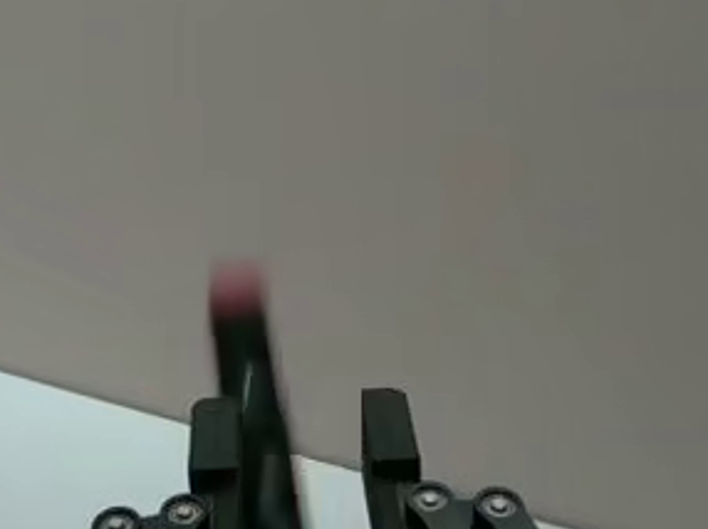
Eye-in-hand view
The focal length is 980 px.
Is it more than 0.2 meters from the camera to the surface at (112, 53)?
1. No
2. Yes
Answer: 2.
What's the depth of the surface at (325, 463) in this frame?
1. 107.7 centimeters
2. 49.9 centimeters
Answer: 2.
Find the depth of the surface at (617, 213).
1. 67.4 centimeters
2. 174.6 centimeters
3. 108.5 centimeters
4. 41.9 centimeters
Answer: 4.
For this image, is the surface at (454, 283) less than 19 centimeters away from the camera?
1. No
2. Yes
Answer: 1.
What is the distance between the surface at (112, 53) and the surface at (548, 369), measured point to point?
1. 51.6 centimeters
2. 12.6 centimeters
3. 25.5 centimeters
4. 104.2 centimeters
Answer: 3.
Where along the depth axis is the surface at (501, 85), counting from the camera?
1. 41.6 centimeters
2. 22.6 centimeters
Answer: 1.
